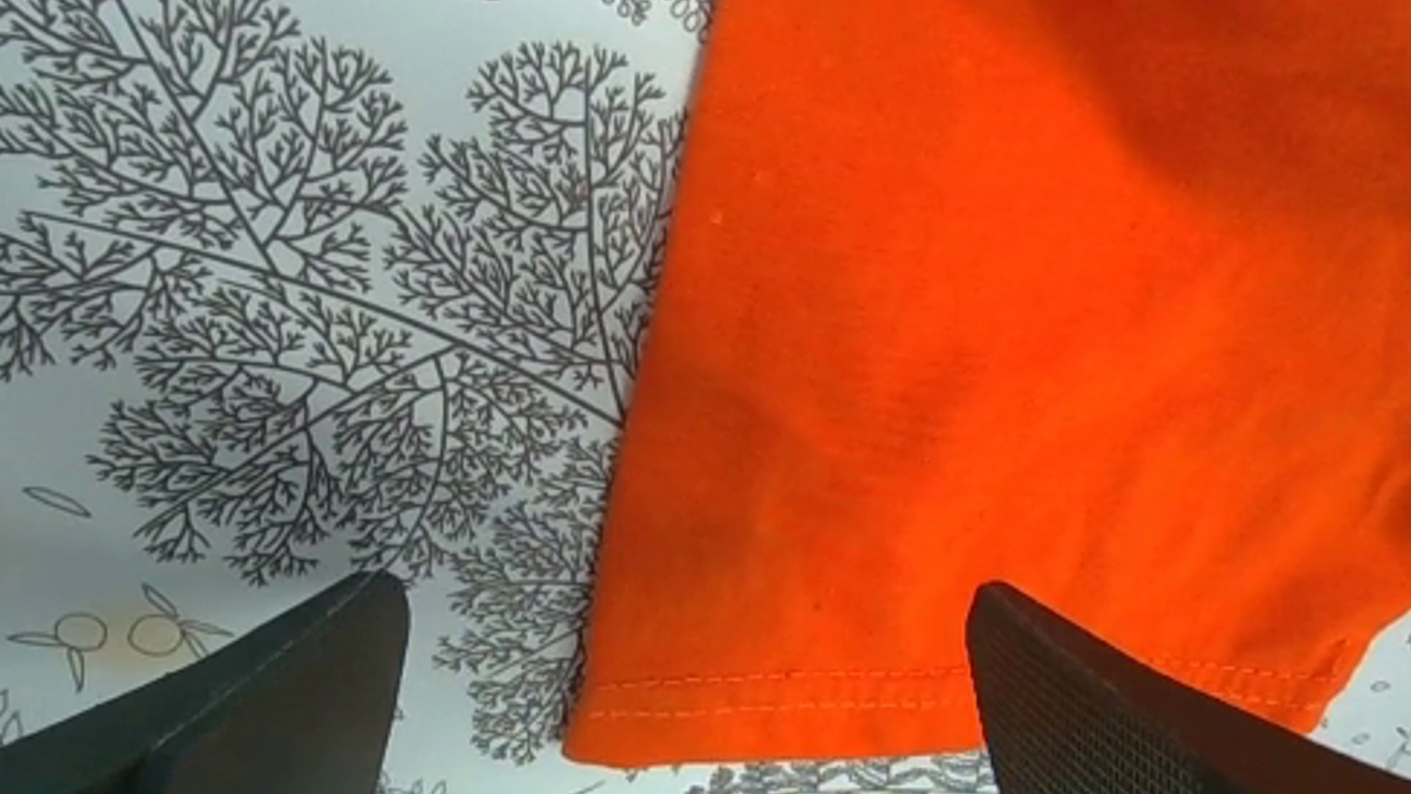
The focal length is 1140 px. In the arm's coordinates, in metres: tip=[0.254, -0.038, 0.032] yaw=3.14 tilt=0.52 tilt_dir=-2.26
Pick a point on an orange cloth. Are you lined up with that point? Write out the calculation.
Orange cloth: pixel (1151, 265)
Going straight down, the gripper lands at: (635, 533)
Offset right in the picture ≈ 0.077 m
Offset up in the picture ≈ 0.034 m
Picture right, in the arm's axes = (cos(yaw), sin(yaw)) = (cos(3.14), sin(3.14)) = (-1.000, 0.002)
Picture up, in the arm's axes = (-sin(yaw), cos(yaw)) = (-0.002, -1.000)
Move = offset right × picture right + offset up × picture up = 0.077 × (-1.000, 0.002) + 0.034 × (-0.002, -1.000) = (-0.077, -0.034) m
New position = tip + move = (0.254, -0.038) + (-0.077, -0.034) = (0.177, -0.072) m
Length of the move = √((-0.077)² + (-0.034)²) = 0.084 m
Lined up (within 0.02 m)? 0.084 ≥ 0.02, so no
